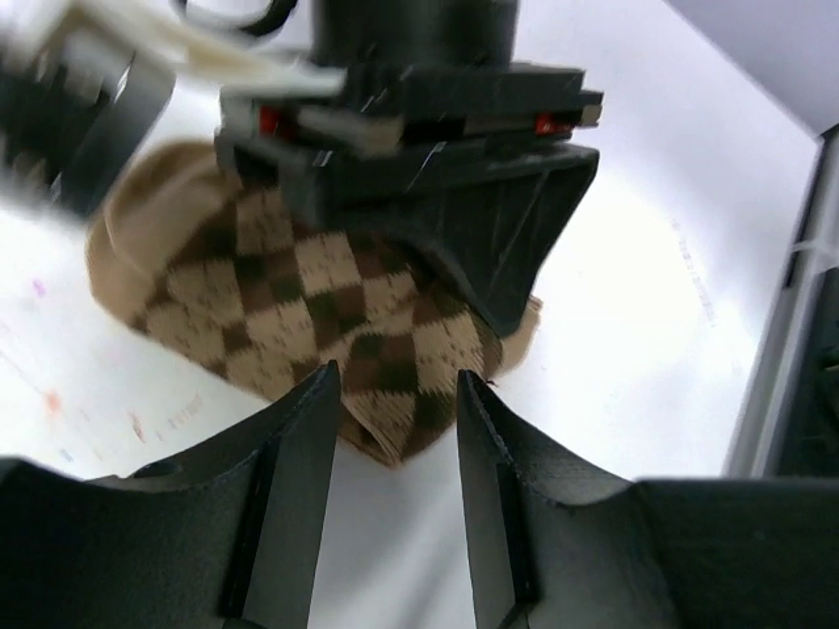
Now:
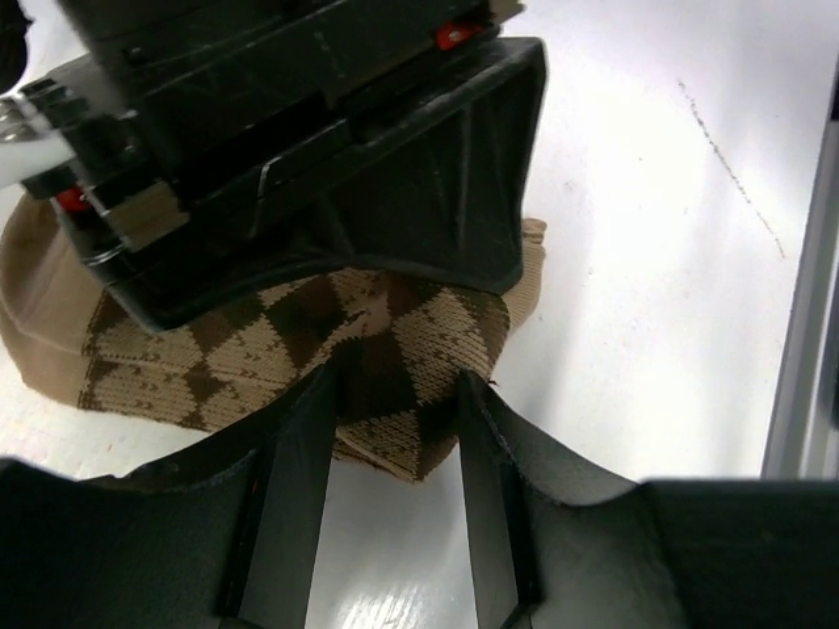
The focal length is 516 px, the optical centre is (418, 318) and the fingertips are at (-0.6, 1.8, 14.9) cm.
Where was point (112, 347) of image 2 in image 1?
[177, 282]
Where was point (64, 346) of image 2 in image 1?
[143, 269]
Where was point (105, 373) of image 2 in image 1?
[159, 304]
